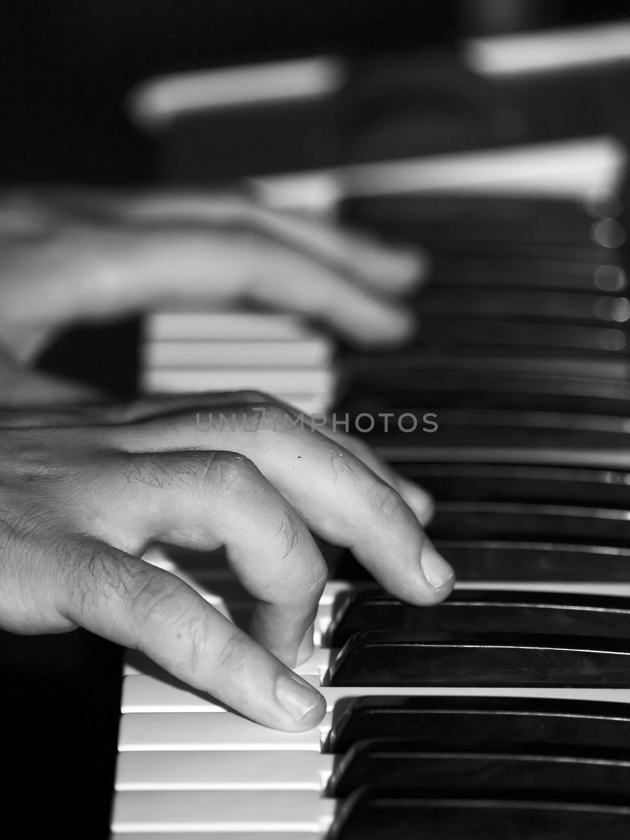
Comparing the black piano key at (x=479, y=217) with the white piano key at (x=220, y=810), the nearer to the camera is the white piano key.
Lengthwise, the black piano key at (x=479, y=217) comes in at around 0.092 metres.
